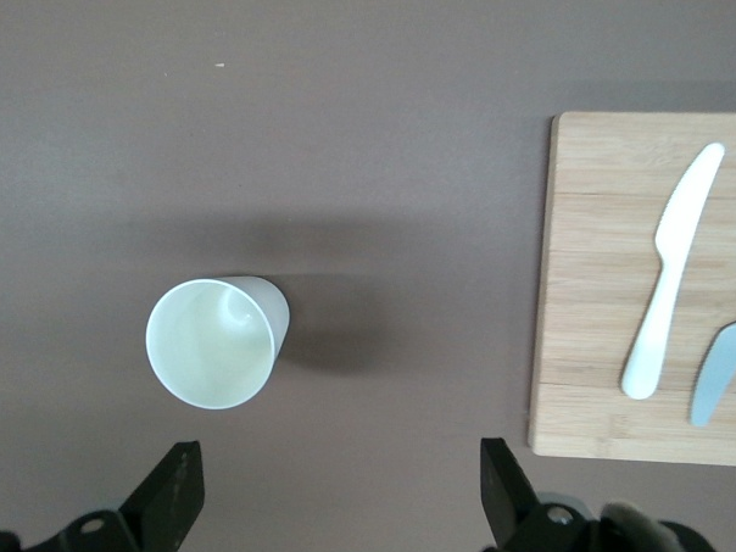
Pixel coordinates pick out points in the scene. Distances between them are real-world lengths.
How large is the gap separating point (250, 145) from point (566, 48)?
0.219 m

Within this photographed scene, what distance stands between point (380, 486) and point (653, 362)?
21.5 cm

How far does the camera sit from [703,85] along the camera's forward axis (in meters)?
0.299

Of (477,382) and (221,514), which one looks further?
(221,514)

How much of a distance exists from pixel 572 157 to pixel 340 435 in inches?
10.01

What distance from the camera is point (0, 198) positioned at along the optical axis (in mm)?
347

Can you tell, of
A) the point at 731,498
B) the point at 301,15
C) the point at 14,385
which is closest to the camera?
the point at 301,15

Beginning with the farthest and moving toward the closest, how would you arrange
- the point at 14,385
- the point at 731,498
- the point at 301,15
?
the point at 14,385, the point at 731,498, the point at 301,15

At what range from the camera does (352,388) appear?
0.348m

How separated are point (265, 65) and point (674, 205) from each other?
0.936 feet

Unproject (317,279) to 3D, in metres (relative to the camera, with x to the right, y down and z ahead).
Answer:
(-0.036, 0.003, 0.338)

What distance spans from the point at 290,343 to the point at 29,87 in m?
0.259

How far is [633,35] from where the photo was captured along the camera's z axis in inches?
11.74

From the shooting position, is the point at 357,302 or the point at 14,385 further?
the point at 14,385

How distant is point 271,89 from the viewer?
0.320 metres

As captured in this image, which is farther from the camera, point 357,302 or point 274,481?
point 274,481

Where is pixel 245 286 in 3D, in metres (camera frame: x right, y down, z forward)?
(-0.075, 0.007, 0.289)

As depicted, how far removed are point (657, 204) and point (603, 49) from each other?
10.6 cm

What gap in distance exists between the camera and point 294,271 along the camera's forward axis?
1.111ft

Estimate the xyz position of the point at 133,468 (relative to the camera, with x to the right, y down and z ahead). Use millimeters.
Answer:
(-186, 153, 373)

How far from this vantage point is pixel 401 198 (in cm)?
32.5

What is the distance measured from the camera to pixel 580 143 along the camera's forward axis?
300mm

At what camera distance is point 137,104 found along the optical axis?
0.329 m
